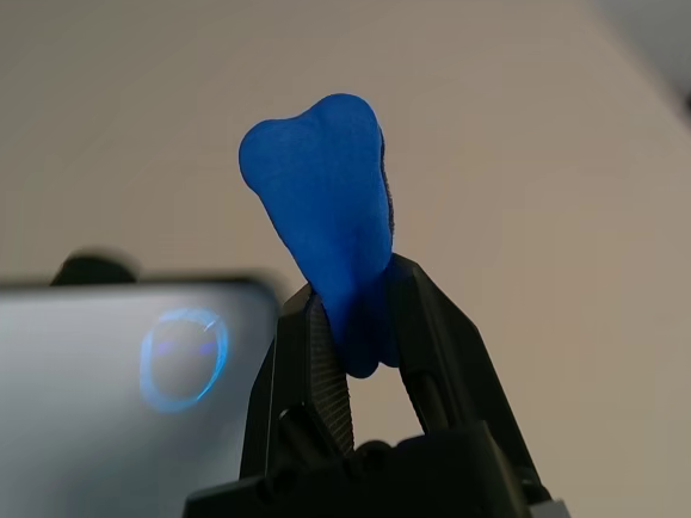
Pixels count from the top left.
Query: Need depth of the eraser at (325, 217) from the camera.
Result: 10.8 cm
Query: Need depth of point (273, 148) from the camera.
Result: 10.2 cm
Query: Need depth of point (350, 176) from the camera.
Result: 10.6 cm
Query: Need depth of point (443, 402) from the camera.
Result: 8.0 cm
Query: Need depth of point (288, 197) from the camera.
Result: 10.6 cm
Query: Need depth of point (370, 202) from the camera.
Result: 11.0 cm
